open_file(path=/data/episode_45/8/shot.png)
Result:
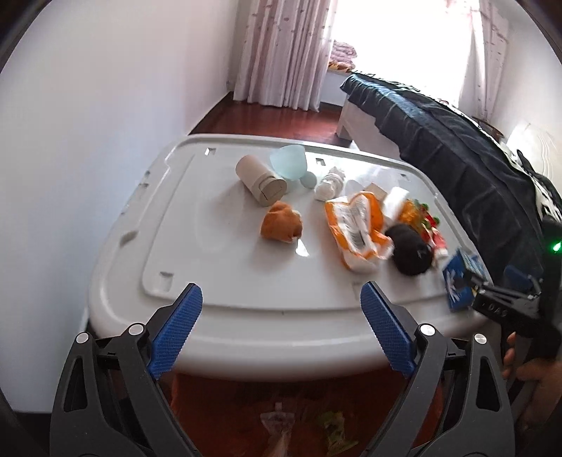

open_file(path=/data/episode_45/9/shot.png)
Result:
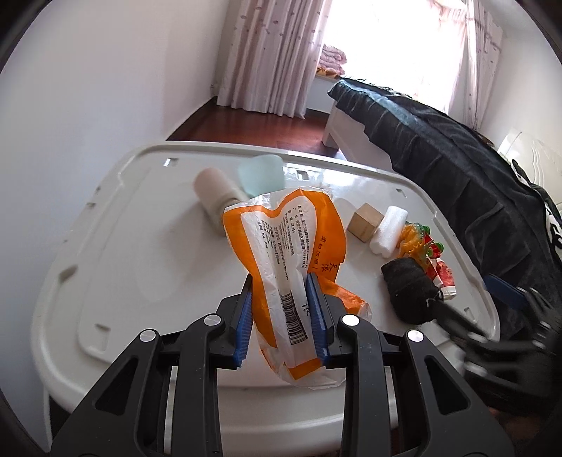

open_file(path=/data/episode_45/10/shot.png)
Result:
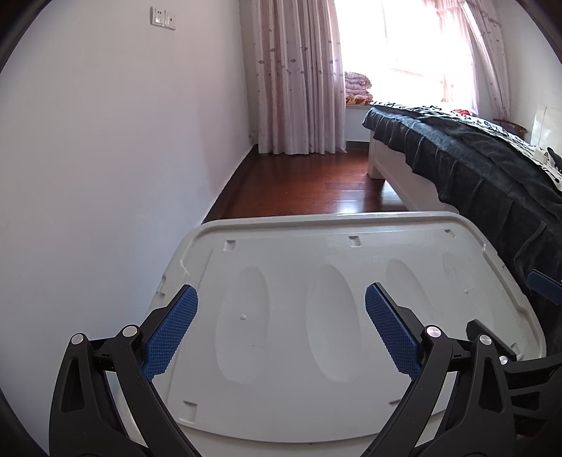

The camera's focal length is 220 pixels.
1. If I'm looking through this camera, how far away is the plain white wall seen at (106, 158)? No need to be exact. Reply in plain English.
The z-distance from the camera to the plain white wall seen at (106, 158) is 0.37 m.
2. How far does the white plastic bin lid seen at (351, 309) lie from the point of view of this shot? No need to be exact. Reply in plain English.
From where the picture was taken, the white plastic bin lid seen at (351, 309) is about 0.27 m away.
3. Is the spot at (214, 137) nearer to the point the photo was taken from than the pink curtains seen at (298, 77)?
Yes
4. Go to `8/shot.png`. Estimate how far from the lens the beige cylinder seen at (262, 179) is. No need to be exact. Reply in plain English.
The camera sees the beige cylinder seen at (262, 179) at a depth of 0.29 m.
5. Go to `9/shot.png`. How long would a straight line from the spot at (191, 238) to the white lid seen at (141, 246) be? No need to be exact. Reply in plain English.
The estimated distance from the white lid seen at (141, 246) to the spot at (191, 238) is 0.06 m.
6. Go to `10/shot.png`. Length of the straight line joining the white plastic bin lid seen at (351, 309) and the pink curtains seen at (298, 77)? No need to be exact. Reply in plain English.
The distance separating the white plastic bin lid seen at (351, 309) and the pink curtains seen at (298, 77) is roughly 1.83 m.
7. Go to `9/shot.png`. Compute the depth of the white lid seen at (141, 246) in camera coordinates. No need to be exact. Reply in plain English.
Seen from the camera, the white lid seen at (141, 246) lies at a depth of 0.20 m.
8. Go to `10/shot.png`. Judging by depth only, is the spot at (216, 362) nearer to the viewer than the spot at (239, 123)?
Yes
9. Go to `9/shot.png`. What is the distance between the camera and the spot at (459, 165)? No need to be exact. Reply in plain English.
Measured from the camera, the spot at (459, 165) is 0.37 m away.
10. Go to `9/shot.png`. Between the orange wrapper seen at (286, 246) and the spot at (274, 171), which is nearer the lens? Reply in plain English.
Of the two, the spot at (274, 171) and the orange wrapper seen at (286, 246), the one nearest the camera is the orange wrapper seen at (286, 246).
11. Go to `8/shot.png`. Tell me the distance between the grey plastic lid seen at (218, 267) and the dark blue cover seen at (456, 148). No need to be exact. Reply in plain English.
A straight line from the grey plastic lid seen at (218, 267) to the dark blue cover seen at (456, 148) would be 0.63 m long.
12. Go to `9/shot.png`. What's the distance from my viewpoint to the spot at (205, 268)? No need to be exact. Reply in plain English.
In camera coordinates, the spot at (205, 268) has a depth of 0.20 m.
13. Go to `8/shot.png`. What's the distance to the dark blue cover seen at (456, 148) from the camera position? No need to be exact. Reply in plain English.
The camera is separated from the dark blue cover seen at (456, 148) by 0.41 m.
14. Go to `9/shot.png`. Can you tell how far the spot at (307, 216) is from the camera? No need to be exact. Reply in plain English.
The spot at (307, 216) lies at roughly 0.13 m from the camera.
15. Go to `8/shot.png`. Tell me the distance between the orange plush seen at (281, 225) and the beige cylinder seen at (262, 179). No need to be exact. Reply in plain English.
The real-world distance between the orange plush seen at (281, 225) and the beige cylinder seen at (262, 179) is approximately 0.08 m.
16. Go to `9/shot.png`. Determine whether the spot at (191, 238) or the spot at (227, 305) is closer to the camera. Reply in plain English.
Between the spot at (191, 238) and the spot at (227, 305), the one more in the foreground is the spot at (227, 305).
